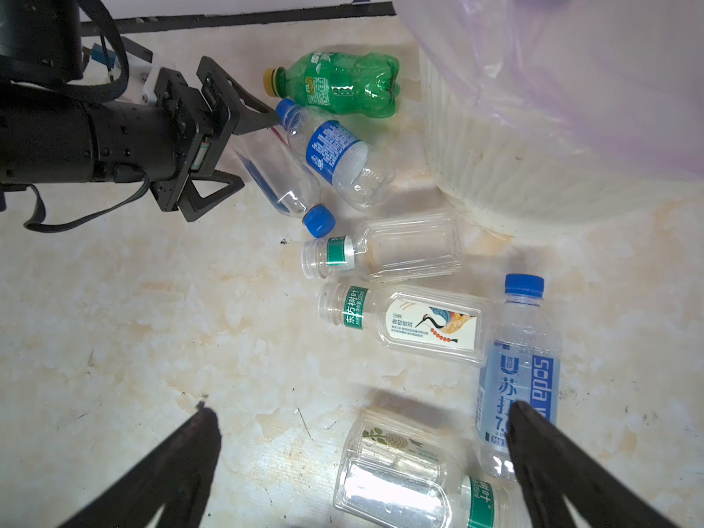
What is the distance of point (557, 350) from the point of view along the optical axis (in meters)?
0.244

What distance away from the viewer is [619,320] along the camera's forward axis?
280 mm

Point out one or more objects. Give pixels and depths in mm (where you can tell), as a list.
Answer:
- bird label (427,327): 262 mm
- pale blue soda-water bottle (518,374)
- green neck band (337,251)
- blue cap (319,222): 317 mm
- yellow cap (270,82): 350 mm

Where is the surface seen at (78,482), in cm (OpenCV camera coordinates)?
(-33.2, 24.9, 38.4)

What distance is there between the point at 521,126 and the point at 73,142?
26.1 cm

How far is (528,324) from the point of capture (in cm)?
25.3

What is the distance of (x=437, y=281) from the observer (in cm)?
32.1

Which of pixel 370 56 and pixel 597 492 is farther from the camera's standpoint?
pixel 370 56

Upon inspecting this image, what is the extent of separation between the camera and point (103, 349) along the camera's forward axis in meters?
0.400

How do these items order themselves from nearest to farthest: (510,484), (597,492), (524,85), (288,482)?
1. (597,492)
2. (524,85)
3. (510,484)
4. (288,482)

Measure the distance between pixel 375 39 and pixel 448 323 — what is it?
0.345m

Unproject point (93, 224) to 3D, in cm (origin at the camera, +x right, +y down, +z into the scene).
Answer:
(-36.2, -5.3, 42.8)

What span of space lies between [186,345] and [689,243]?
1.805 feet

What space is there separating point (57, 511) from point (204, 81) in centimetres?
50.3

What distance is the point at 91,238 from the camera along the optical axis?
0.426 meters

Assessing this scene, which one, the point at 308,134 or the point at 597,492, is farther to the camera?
the point at 308,134

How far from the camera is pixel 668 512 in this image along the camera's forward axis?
257 millimetres

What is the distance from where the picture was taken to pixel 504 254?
310mm
